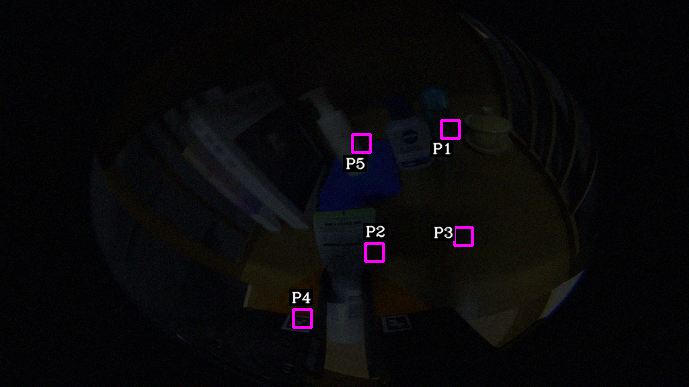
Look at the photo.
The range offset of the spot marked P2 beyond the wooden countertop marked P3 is 39 mm.
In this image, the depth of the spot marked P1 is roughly 210 mm.
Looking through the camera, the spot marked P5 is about 363 mm away.
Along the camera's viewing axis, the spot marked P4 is 62 mm out.
